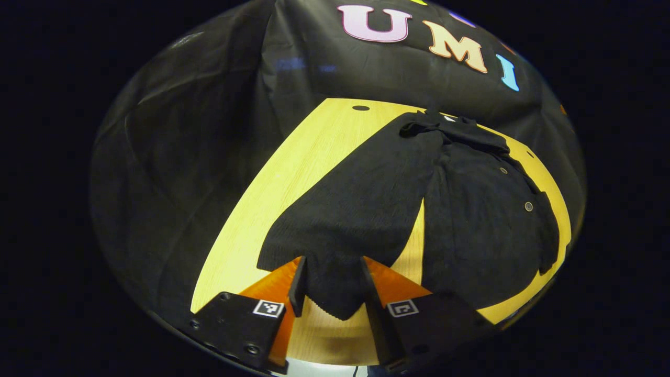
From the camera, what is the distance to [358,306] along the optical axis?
0.103 m

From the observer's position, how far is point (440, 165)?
0.736 ft

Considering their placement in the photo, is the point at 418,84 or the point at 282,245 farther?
the point at 418,84

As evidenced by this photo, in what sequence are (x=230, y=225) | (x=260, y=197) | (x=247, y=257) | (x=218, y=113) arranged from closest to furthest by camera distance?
1. (x=247, y=257)
2. (x=230, y=225)
3. (x=260, y=197)
4. (x=218, y=113)

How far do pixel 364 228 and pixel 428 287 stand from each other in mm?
97

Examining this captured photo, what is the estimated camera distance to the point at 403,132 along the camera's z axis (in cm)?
29.1

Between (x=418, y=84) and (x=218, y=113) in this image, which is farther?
(x=418, y=84)

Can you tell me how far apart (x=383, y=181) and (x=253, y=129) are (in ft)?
1.969

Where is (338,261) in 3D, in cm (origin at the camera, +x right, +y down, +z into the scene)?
(0.4, 7.2, 13.7)

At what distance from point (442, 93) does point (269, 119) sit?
802mm

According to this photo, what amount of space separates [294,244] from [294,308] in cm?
8.6

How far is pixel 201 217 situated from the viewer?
35.8 cm

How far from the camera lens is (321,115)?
403 mm

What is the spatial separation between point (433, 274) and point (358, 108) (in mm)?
498

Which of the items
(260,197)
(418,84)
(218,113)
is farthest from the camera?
(418,84)

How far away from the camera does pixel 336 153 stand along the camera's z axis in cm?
27.7

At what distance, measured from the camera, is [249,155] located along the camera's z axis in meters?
0.586

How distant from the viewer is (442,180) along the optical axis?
20.4 cm

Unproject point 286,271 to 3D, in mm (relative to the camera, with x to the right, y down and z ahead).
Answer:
(-36, 68, 105)

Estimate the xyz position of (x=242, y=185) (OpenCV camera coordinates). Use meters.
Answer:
(-0.352, -0.023, 0.563)

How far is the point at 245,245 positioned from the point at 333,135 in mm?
276

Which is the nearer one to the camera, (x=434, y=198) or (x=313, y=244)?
(x=313, y=244)

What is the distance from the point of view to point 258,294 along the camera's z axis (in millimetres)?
71
